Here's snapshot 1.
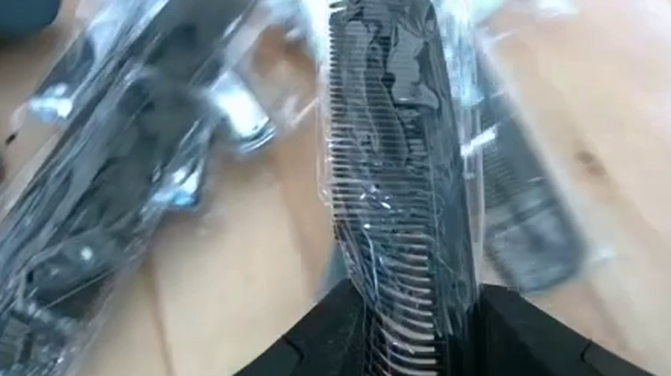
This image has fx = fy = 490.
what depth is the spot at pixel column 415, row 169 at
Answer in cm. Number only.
10.1
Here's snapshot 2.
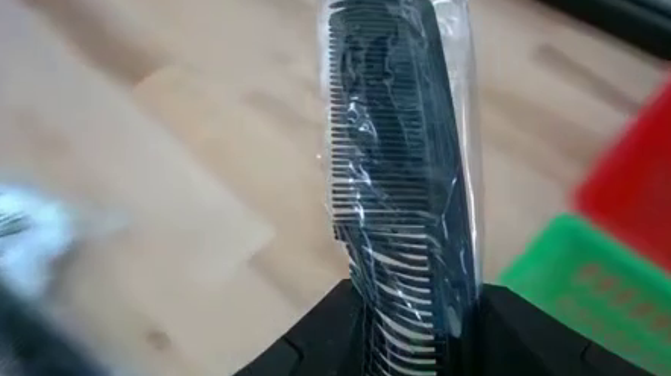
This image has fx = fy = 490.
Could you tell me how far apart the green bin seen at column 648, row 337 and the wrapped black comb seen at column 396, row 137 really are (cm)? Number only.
13.2
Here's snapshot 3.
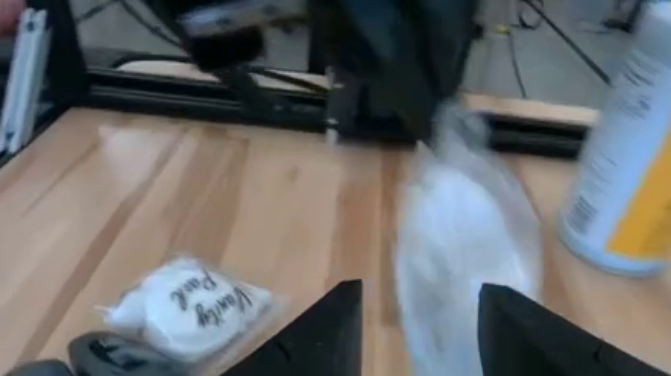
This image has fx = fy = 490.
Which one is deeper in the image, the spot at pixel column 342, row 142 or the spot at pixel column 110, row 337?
spot at pixel column 342, row 142
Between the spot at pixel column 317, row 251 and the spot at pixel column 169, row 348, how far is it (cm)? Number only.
15.6
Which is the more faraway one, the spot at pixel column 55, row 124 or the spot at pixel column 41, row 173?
spot at pixel column 55, row 124
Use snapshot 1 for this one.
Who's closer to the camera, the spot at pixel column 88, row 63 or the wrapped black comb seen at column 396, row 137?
wrapped black comb seen at column 396, row 137
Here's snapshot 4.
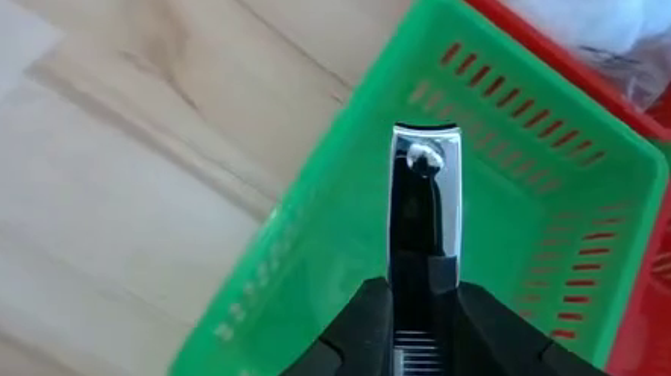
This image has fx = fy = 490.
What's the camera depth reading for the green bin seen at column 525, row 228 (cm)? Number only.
21.6
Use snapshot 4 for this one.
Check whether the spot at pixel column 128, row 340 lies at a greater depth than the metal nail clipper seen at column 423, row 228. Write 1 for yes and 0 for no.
1
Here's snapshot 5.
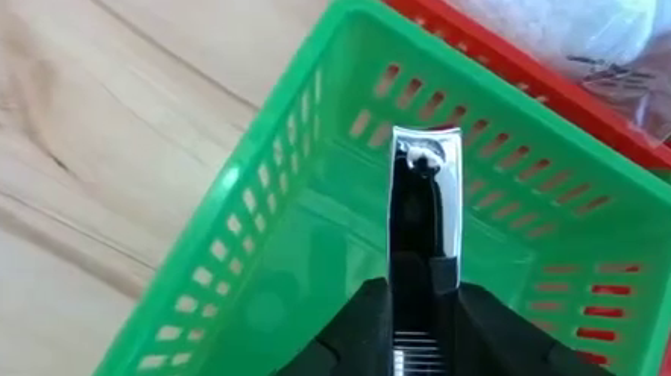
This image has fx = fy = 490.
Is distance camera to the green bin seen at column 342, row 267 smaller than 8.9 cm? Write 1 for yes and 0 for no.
0
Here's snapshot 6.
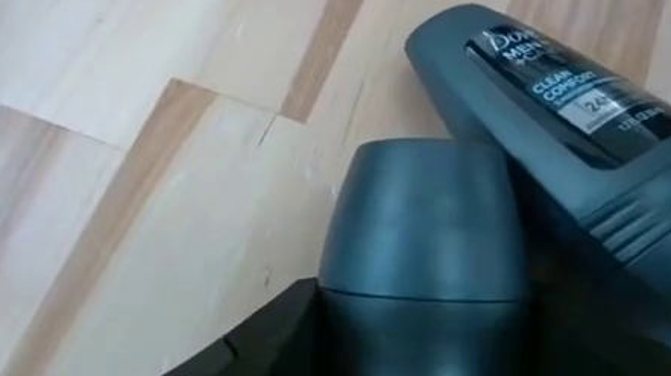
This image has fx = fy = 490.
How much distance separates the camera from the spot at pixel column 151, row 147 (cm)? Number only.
13.9
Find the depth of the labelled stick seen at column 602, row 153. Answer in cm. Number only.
8.8
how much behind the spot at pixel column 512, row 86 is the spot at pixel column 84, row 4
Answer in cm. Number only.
5.4
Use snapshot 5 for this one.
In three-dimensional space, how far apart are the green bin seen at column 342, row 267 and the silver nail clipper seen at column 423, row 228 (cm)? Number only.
6.8
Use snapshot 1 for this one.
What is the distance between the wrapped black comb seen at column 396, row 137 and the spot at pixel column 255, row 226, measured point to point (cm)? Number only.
7.3
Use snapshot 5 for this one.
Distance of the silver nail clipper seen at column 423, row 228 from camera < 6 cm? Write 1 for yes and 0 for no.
0
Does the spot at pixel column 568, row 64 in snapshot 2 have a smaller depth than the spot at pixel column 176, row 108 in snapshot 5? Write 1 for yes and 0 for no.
0
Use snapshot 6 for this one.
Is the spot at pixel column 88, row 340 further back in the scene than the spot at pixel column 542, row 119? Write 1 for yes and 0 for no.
1
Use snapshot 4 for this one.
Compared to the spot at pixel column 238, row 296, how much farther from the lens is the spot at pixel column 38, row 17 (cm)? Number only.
6.2
